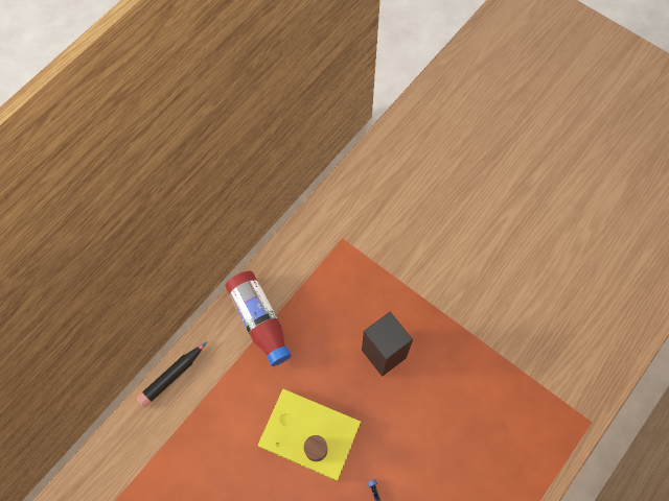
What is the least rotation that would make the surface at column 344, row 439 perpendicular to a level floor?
90 deg.
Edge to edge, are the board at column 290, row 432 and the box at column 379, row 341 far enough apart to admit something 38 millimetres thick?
Yes.
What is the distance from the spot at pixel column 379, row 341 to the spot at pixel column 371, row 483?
185 millimetres.
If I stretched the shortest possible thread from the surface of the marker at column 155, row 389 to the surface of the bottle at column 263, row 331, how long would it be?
56 millimetres.
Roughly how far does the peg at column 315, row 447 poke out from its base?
33 millimetres.
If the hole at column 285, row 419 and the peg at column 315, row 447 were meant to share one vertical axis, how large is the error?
55 millimetres.
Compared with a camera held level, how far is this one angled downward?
68 deg.
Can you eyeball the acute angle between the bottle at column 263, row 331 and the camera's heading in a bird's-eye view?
27 deg.
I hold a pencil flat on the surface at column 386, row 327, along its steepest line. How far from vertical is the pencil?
90 deg.
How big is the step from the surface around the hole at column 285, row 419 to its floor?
3 millimetres.
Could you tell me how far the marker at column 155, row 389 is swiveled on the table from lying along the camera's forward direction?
47 deg.
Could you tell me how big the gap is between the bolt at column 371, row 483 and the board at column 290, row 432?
35 millimetres.
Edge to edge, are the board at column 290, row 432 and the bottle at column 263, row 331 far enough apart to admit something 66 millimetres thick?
No.
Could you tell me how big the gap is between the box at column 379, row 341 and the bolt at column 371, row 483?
133 millimetres.
